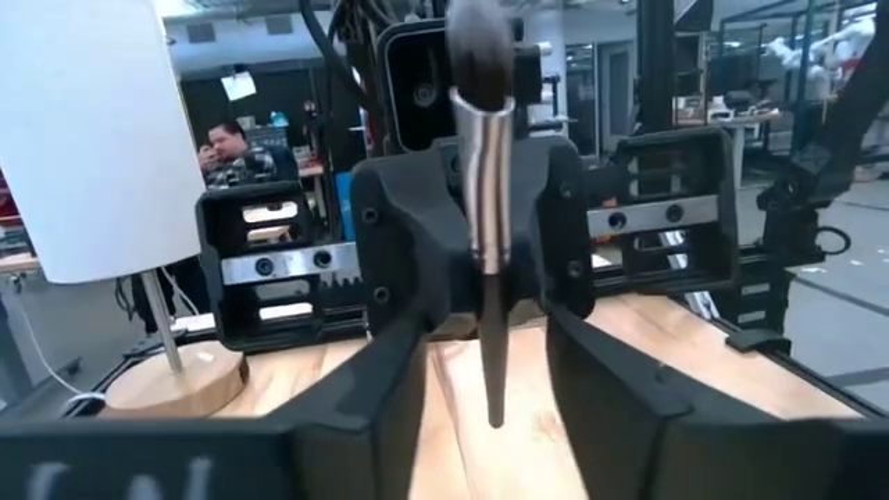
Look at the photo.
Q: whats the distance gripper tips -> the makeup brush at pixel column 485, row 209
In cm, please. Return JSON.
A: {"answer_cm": 4}
